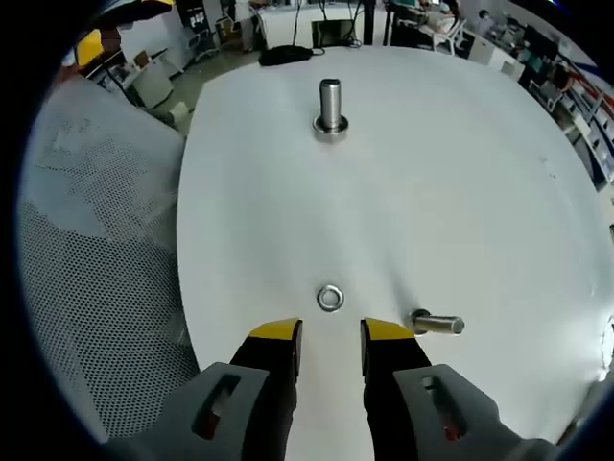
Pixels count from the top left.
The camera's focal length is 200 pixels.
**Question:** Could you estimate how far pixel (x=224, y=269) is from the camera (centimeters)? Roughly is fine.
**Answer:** 16 cm.

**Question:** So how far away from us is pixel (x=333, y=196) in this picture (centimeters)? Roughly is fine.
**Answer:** 17 cm.

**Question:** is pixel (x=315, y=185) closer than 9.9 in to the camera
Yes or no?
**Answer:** Yes.

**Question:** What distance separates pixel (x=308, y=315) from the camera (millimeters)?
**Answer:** 139 mm.

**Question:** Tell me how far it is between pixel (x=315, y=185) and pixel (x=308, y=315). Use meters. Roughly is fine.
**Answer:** 0.11 m.

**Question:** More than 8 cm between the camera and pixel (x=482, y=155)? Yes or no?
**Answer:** Yes.

